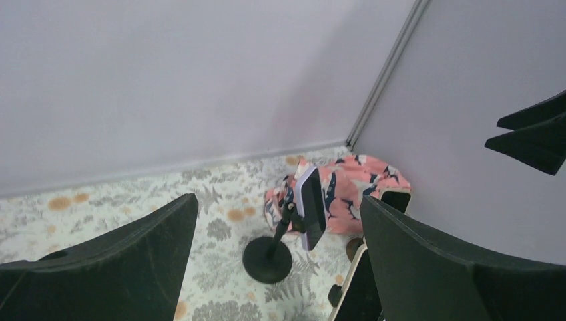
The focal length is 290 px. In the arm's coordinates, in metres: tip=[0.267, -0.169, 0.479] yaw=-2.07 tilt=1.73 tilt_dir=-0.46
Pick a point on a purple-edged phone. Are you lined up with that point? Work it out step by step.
Purple-edged phone: at (309, 200)
Where the gripper would land if lowered straight down: below the image
Gap right in the image ≈ 0.107 m
Gap up in the image ≈ 0.228 m
Image right, in the arm's axes = (cos(yaw), sin(yaw)) = (cos(-2.07), sin(-2.07)) = (-0.479, -0.878)
Image up, in the arm's axes = (-sin(yaw), cos(yaw)) = (0.878, -0.479)
Move = gap right · image right + gap up · image up = 0.107 · (-0.479, -0.878) + 0.228 · (0.878, -0.479) = (0.149, -0.203) m
Goal = tip + move = (0.267, -0.169) + (0.149, -0.203) = (0.416, -0.372) m
Length of the move = √(0.149² + (-0.203)²) = 0.252 m
Lined up (within 0.02 m)? 0.252 ≥ 0.02, so no
